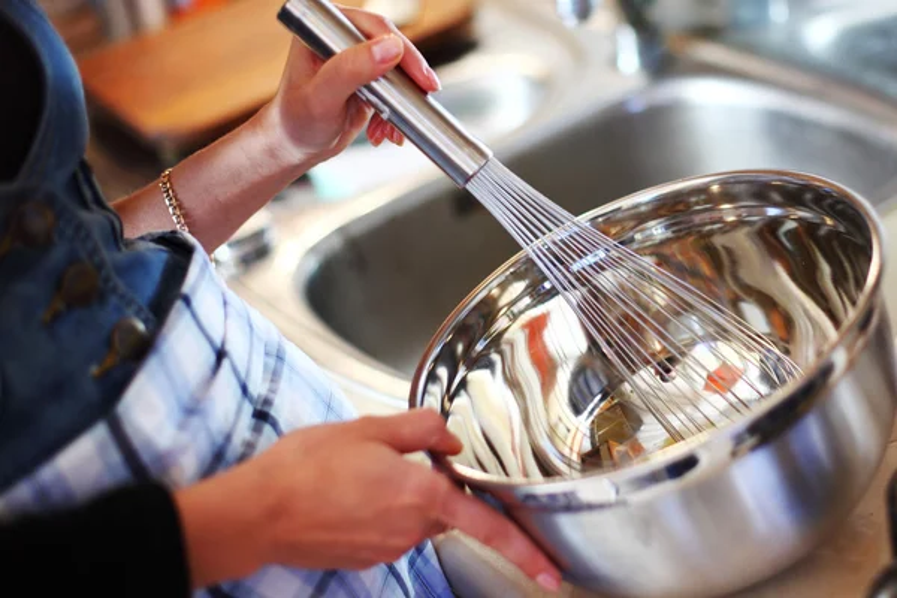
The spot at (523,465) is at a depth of 107.8 cm.
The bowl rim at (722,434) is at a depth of 83.7 cm.
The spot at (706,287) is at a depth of 111.9 cm.
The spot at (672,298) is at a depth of 110.3 cm.
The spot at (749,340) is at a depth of 107.5 cm.
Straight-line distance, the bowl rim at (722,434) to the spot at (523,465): 26.2 cm.
